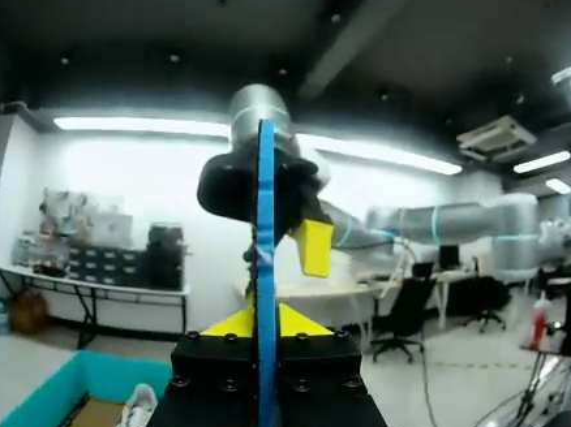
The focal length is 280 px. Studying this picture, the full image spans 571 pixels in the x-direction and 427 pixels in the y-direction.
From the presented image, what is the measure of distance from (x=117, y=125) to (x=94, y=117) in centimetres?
29.9

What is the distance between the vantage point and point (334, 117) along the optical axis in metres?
3.48

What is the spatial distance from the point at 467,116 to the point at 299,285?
3752 mm

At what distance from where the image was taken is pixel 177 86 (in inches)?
112.65

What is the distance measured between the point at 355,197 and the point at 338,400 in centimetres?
371.8

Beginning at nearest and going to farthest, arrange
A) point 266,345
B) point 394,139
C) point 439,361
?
1. point 266,345
2. point 439,361
3. point 394,139

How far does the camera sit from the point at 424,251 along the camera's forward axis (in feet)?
13.27

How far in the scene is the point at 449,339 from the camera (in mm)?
2782

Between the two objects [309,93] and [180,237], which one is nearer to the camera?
[180,237]

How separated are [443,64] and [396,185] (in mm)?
1947

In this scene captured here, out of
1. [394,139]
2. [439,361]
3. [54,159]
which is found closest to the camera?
[439,361]

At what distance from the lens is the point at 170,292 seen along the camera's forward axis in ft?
7.89

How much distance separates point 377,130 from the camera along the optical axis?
3715 mm

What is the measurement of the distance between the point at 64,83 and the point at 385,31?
3820mm

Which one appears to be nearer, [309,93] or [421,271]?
[421,271]

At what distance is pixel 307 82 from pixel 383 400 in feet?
10.32

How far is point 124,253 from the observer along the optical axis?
2.41 meters

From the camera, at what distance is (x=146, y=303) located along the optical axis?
275.2 cm

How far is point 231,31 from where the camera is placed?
7.519 feet

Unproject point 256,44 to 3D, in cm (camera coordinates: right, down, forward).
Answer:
(-28.9, -178.6, 251.7)

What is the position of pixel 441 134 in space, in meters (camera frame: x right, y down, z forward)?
(2.758, -1.345, 4.148)

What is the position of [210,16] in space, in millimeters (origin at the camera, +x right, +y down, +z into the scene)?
(-679, -1854, 2032)

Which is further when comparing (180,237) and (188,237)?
(188,237)
